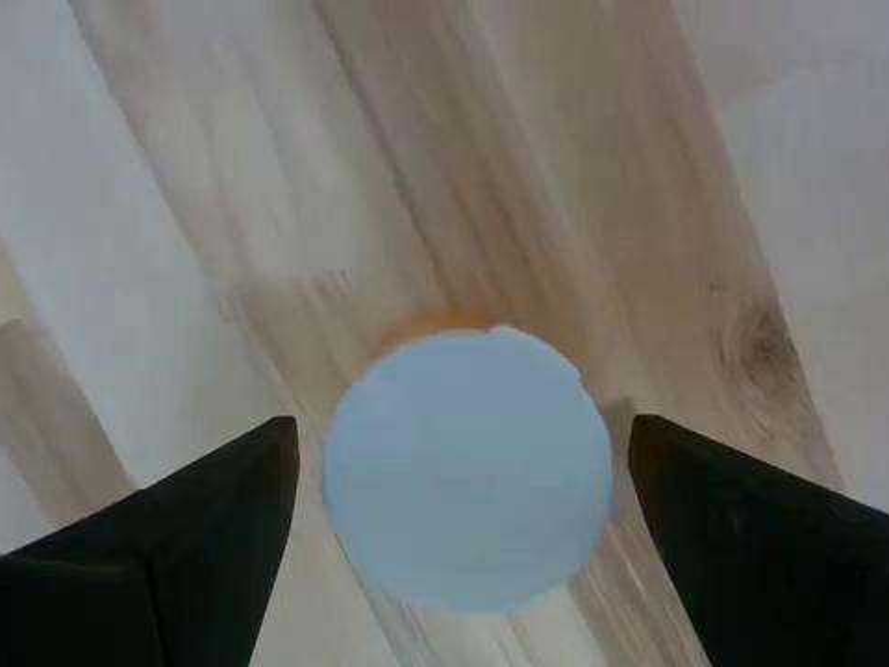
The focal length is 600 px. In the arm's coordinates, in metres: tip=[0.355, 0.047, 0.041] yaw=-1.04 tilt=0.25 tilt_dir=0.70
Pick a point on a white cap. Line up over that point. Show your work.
White cap: at (471, 465)
Going straight down, the gripper lands at: (471, 444)
Error right in the picture ≈ -0.001 m
Error up in the picture ≈ 0.002 m
Picture right, in the arm's axes = (cos(yaw), sin(yaw)) = (cos(-1.04), sin(-1.04)) = (0.506, -0.862)
Picture up, in the arm's axes = (-sin(yaw), cos(yaw)) = (0.862, 0.506)
Move = error right × picture right + error up × picture up = -0.001 × (0.506, -0.862) + 0.002 × (0.862, 0.506) = (0.001, 0.002) m
New position = tip + move = (0.355, 0.047) + (0.001, 0.002) = (0.356, 0.049) m
Length of the move = √(0.001² + 0.002²) = 0.002 m
Lined up before moving (within 0.02 m)? 0.002 < 0.02, so yes
